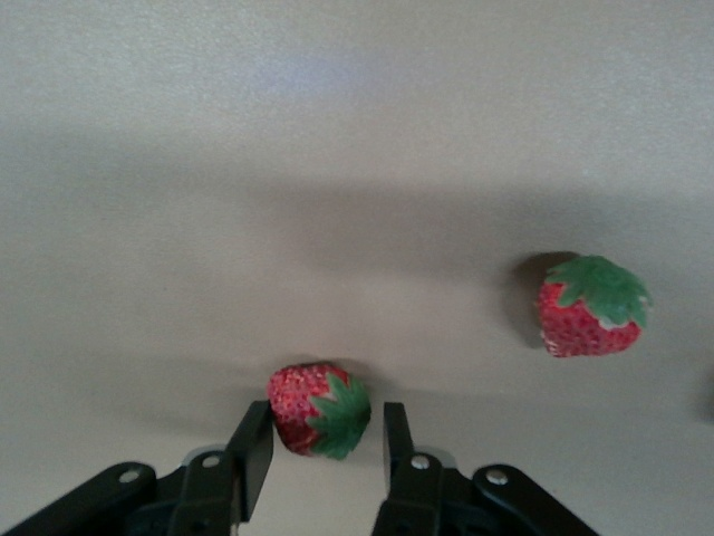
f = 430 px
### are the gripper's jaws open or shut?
they're open

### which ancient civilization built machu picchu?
machu picchu was built by the inca.

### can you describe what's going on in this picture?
a black two-fingered gripper is reaching in from the bottom over a plain, pale surface. one red strawberry with a green leafy top sits between its fingers, and another lies off to the right. soft shadows fall across the surface.

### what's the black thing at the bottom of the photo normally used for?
it's a gripper, used for grabbing and holding objects.

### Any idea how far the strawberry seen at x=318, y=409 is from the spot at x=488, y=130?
107mm.

